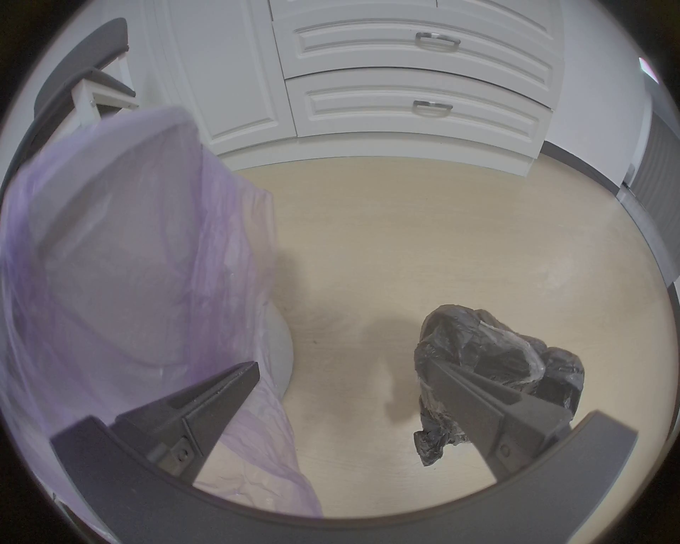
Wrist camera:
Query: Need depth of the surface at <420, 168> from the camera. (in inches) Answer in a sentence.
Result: The camera is 18.1 in from the surface at <420, 168>.
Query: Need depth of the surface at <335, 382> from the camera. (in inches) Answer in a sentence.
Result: The camera is 7.6 in from the surface at <335, 382>.
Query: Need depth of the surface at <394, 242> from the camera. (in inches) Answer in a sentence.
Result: The camera is 12.0 in from the surface at <394, 242>.
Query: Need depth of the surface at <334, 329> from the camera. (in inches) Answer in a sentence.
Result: The camera is 9.1 in from the surface at <334, 329>.
